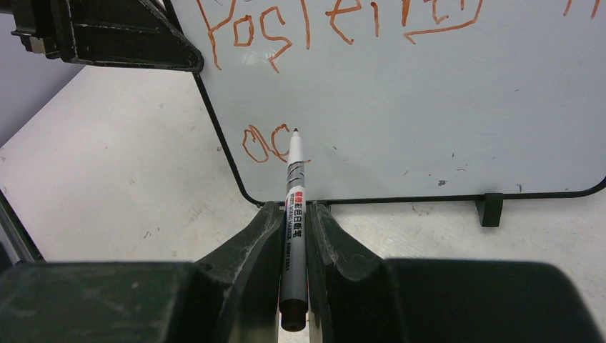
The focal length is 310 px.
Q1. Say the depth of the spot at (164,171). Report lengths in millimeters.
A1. ~394 mm

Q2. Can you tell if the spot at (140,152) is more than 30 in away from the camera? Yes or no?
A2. no

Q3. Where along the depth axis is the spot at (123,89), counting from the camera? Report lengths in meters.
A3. ~0.489 m

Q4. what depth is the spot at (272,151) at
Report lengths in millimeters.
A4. ~271 mm

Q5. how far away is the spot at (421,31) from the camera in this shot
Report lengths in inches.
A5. ~7.4 in

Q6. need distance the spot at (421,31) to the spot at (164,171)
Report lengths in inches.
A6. ~13.1 in

